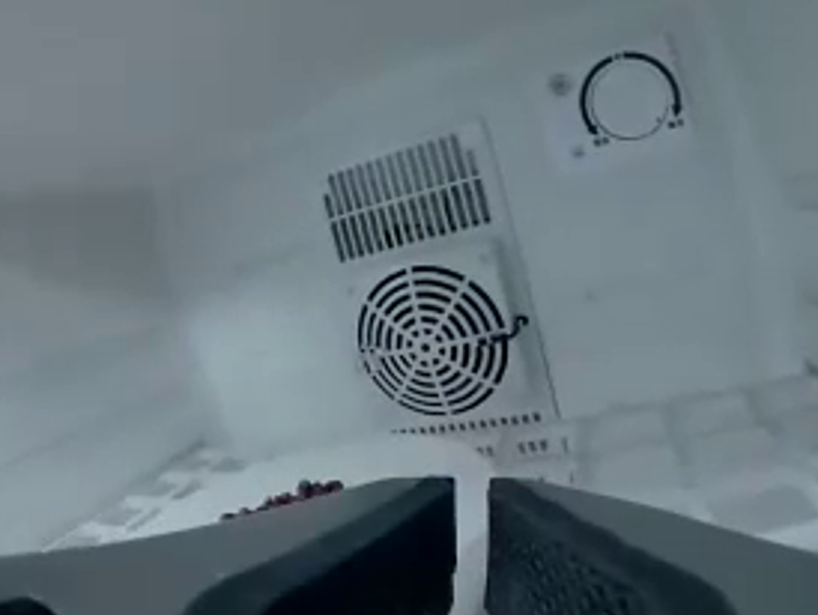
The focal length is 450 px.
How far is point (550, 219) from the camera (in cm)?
21.0
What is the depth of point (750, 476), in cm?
12.4
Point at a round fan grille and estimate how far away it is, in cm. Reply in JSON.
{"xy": [437, 338], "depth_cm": 22.1}
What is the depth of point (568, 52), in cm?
19.6
